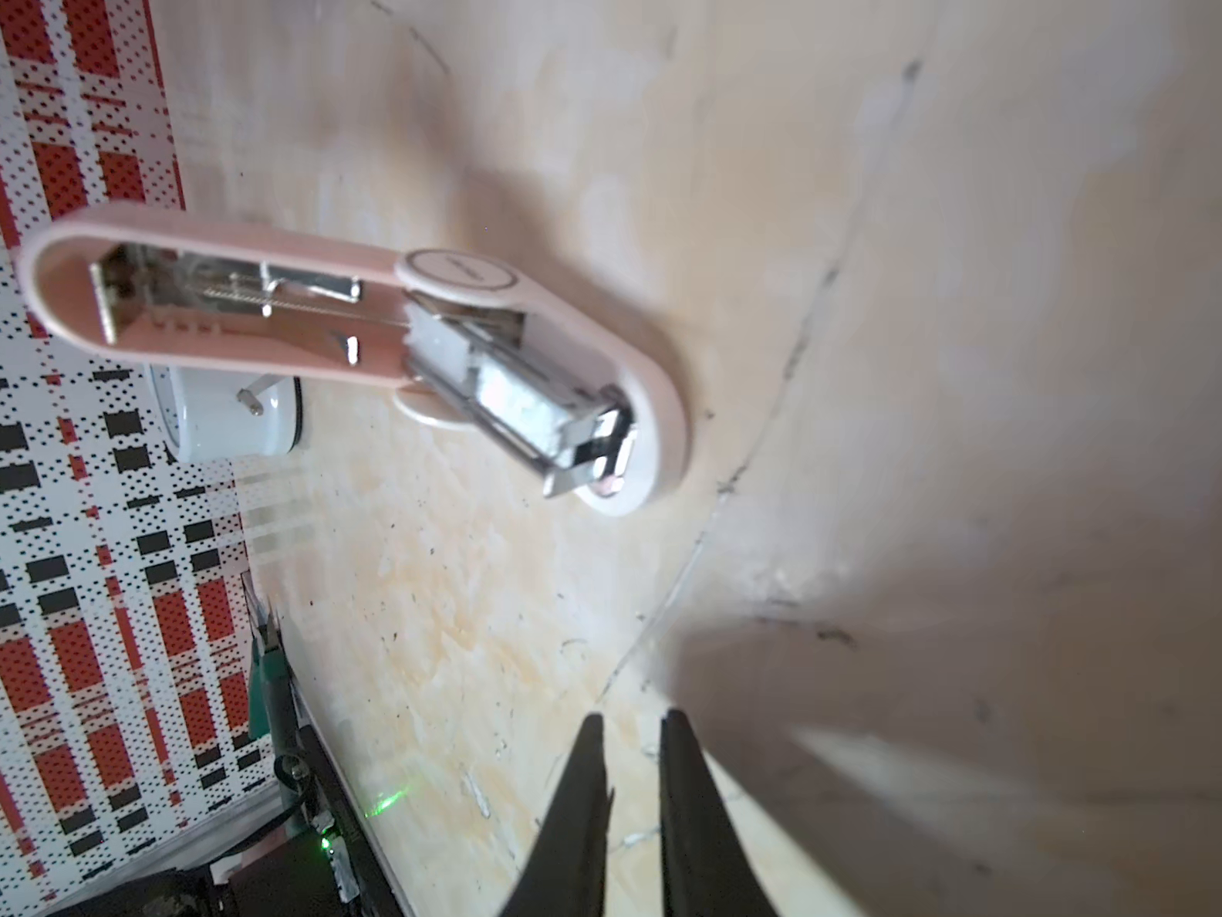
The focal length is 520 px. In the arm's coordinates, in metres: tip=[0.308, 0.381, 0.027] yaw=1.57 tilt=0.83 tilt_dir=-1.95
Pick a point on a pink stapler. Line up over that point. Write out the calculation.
Pink stapler: pixel (151, 284)
Going straight down, the gripper lands at: (669, 712)
Gap right in the picture ≈ -0.064 m
Gap up in the picture ≈ 0.077 m
Picture right, in the arm's axes = (cos(yaw), sin(yaw)) = (cos(1.57), sin(1.57)) = (0.001, 1.000)
Picture up, in the arm's axes = (-sin(yaw), cos(yaw)) = (-1.000, 0.001)
Move = gap right * picture right + gap up * picture up = -0.064 * (0.001, 1.000) + 0.077 * (-1.000, 0.001) = (-0.077, -0.064) m
Target = tip + move = (0.308, 0.381) + (-0.077, -0.064) = (0.231, 0.317) m
Distance to move = sqrt((-0.077)^2 + (-0.064)^2) = 0.100 m
Lined up before the move (within 0.02 m)? 0.100 >= 0.02, so no
